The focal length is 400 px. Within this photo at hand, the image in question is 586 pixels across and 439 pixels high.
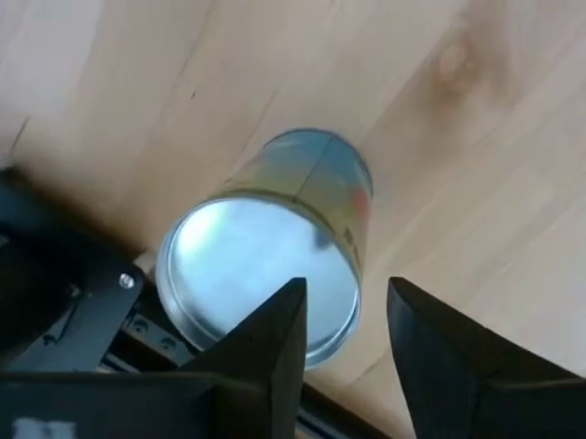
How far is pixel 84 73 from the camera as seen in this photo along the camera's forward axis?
212 millimetres

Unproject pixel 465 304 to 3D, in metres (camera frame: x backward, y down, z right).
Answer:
(-0.231, 0.051, 0.103)

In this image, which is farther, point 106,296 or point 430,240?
point 106,296

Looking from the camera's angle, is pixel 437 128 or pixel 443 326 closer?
pixel 443 326

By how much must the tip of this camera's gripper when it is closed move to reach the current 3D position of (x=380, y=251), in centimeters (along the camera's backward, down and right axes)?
(-11.7, -0.1, 3.6)

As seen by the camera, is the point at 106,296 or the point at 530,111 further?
the point at 106,296

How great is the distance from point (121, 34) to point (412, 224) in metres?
0.18

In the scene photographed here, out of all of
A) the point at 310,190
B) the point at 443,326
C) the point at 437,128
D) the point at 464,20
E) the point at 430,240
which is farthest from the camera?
the point at 430,240

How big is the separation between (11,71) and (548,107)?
0.28 metres

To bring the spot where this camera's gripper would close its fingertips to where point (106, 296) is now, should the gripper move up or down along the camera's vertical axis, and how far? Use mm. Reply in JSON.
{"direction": "down", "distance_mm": 28}

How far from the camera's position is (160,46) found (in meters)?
0.20

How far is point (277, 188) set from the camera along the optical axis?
13.1cm

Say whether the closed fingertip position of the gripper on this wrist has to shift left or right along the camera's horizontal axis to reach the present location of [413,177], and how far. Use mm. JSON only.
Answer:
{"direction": "right", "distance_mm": 48}

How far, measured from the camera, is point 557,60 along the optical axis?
170mm

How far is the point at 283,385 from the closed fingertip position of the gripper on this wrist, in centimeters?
4.3

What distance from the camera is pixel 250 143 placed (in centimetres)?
21.2

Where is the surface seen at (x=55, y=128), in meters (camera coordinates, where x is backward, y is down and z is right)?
(-0.228, -0.052, -0.134)

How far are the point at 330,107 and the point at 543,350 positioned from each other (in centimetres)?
19.7

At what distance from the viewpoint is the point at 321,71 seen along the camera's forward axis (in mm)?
190

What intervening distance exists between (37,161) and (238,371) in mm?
238

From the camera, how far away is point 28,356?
0.27 m

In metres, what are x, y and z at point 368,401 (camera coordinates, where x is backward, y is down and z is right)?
(-0.278, 0.130, 0.054)

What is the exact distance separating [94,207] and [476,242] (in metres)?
0.23

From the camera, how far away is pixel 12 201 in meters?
0.24

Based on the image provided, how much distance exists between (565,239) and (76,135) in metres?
0.28

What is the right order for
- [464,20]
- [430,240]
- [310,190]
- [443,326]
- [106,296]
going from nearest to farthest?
1. [443,326]
2. [310,190]
3. [464,20]
4. [430,240]
5. [106,296]

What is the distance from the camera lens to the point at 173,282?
0.470 ft
